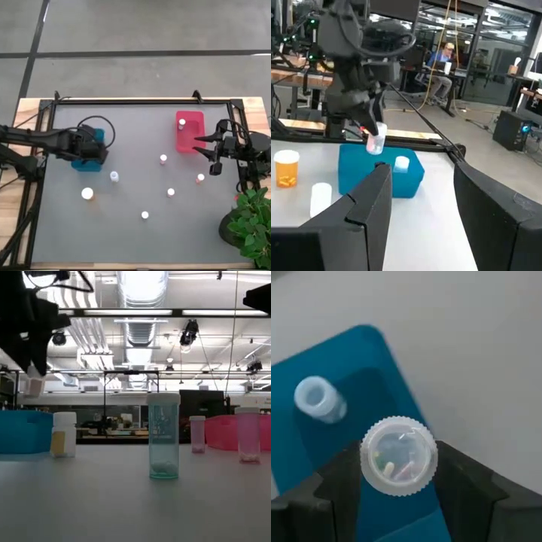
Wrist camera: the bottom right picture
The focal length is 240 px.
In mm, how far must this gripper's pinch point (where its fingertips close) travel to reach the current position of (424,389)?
163

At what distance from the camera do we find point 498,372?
275 millimetres

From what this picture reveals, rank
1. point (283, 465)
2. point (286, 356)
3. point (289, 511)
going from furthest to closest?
1. point (286, 356)
2. point (283, 465)
3. point (289, 511)

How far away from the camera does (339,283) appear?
0.943 feet

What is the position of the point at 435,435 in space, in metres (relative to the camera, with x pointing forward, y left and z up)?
(0.257, -0.029, -0.030)

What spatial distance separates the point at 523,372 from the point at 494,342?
0.145 feet

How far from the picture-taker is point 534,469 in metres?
0.256

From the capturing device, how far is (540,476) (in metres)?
0.255

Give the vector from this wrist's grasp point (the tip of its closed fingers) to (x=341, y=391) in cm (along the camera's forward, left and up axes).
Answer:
(14.8, 6.6, 3.6)

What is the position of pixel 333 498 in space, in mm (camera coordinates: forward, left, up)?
(59, 18, -23)

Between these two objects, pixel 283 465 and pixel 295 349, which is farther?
pixel 295 349

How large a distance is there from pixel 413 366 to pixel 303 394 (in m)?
0.125

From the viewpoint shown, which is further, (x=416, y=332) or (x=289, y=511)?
(x=416, y=332)

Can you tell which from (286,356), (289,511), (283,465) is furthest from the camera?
(286,356)

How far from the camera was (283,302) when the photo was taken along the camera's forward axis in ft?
0.913

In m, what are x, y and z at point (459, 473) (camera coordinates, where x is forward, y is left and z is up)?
(0.078, -0.016, -0.021)

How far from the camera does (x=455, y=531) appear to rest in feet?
0.272

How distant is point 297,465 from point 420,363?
0.544ft

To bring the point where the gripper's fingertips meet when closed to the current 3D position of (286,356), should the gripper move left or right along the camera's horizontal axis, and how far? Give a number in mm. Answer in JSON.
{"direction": "left", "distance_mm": 134}

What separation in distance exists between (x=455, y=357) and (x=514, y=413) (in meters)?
0.084

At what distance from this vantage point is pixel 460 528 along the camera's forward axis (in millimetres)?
79

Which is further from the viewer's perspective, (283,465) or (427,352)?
(427,352)

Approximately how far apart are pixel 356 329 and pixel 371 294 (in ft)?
0.340

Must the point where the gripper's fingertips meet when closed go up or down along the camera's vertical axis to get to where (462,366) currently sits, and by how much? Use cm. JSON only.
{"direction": "up", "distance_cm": 6.4}

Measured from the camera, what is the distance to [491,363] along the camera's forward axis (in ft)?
0.909

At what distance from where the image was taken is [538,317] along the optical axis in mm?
292

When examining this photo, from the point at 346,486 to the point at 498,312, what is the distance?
0.283 m
